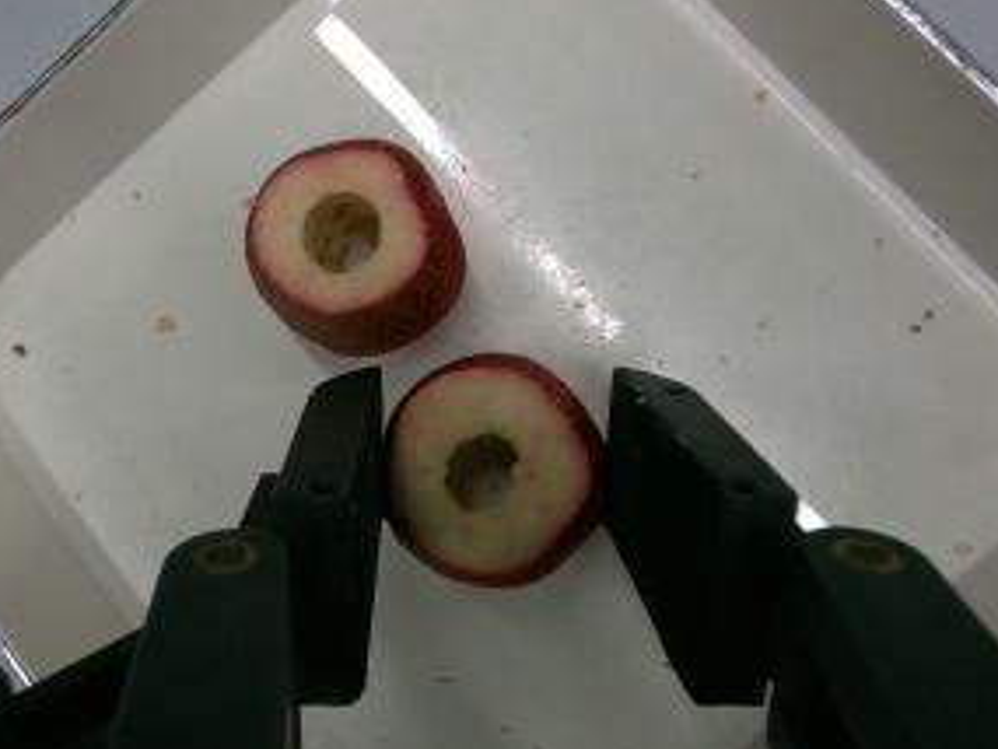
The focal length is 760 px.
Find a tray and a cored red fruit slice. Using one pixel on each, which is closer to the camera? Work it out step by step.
Tray: at (912, 274), depth ≈ 10.9 cm
Cored red fruit slice: at (495, 470), depth ≈ 8.7 cm
Comparison: 8.7 < 10.9
Answer: cored red fruit slice
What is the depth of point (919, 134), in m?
0.103
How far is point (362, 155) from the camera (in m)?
0.102
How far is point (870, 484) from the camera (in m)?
0.108
